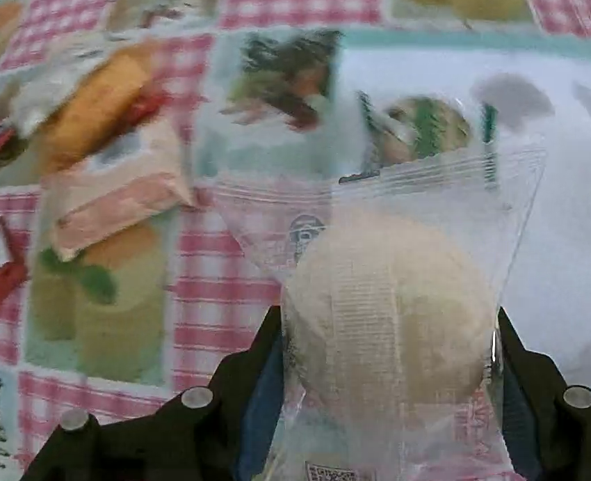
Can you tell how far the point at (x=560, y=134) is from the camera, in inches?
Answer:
Approximately 9 in.
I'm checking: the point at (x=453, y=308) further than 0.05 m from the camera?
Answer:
Yes.
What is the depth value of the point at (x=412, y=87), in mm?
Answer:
Approximately 250 mm.
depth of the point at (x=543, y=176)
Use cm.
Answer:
Approximately 22 cm.
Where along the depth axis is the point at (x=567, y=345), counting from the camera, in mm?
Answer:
Approximately 195 mm.
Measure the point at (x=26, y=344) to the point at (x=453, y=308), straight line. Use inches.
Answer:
Approximately 11 in.
